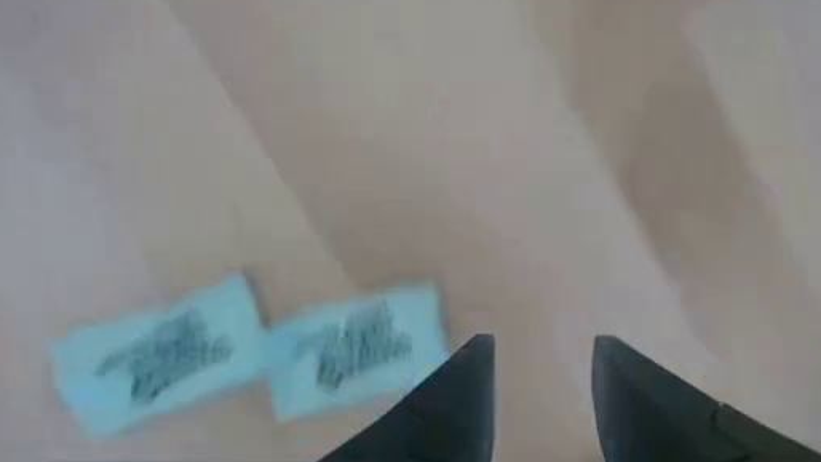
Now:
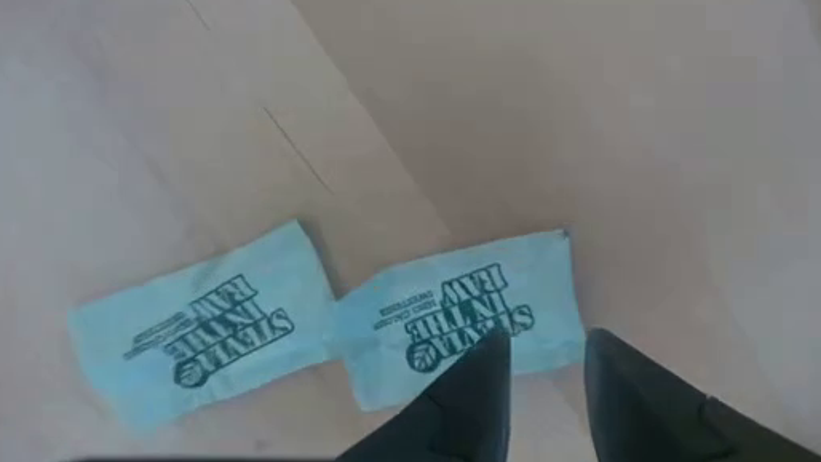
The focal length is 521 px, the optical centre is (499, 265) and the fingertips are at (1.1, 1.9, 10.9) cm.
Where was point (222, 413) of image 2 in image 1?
[167, 421]
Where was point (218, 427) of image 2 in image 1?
[161, 433]
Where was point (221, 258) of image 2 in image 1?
[178, 300]
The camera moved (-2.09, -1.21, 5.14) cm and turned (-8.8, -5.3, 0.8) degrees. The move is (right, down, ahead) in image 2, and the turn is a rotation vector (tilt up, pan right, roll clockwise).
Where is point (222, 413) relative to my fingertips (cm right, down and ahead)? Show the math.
Same point in image 1: (167, 421)
Lens distortion: small
Corrected for the turn = (167, 421) rotated by (8.8, 5.3, -0.8) degrees = (242, 335)
Disparity in y = 335 - 413 = -78 px
Pixels from centre = 335 - 265 = 70 px
Depth = (focal length × move down - pixels from centre × move ahead) / disparity = (521 × (-1.21) - 70 × 5.14) / (-78) = (-630.41 - 359.8) / (-78) = -990.21 / (-78) = 12.7 cm
Right of the camera = (x - centre x) × depth / focal length = (222 - 499) × 12.7 / 521 = -6.8 cm
Down from the camera = (y - centre y) × depth / focal length = (413 - 265) × 12.7 / 521 = 3.6 cm
Offset = (right, down, depth) - fingertips = (-6.8, 3.6, 12.7) - (1.1, 1.9, 10.9) = (-7.9, 1.7, 1.8) cm
Between the fingers? no
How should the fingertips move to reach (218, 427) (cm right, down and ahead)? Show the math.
Same point in image 1: (161, 433)
Lens distortion: small
Corrected for the turn = (161, 433) rotated by (8.8, 5.3, -0.8) degrees = (238, 346)
Disparity in y = 346 - 427 = -81 px
Pixels from centre = 346 - 265 = 81 px
Depth = (focal length × move down - pixels from centre × move ahead) / disparity = (521 × (-1.21) - 81 × 5.14) / (-81) = (-630.41 - 416.34) / (-81) = -1046.75 / (-81) = 12.9 cm
Right of the camera = (x - centre x) × depth / focal length = (218 - 499) × 12.9 / 521 = -7.0 cm
Down from the camera = (y - centre y) × depth / focal length = (427 - 265) × 12.9 / 521 = 4.0 cm
Offset = (right, down, depth) - fingertips = (-7.0, 4.0, 12.9) - (1.1, 1.9, 10.9) = (-8.1, 2.1, 2.0) cm
Between the fingers? no
